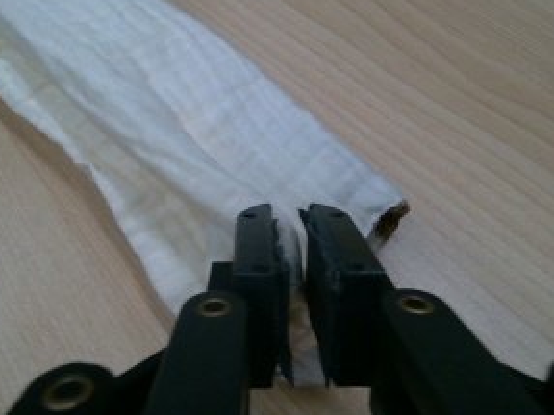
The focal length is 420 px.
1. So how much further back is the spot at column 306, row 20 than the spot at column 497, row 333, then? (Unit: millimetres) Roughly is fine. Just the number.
62
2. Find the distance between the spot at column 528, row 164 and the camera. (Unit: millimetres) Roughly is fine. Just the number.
156
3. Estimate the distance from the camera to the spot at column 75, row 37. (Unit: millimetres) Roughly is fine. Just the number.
173
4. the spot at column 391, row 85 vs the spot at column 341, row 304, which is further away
spot at column 391, row 85
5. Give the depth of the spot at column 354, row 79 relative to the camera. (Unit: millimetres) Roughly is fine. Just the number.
173
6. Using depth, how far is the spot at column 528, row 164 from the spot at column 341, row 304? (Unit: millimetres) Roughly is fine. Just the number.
120
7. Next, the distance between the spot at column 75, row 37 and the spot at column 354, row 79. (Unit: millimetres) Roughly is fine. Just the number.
119
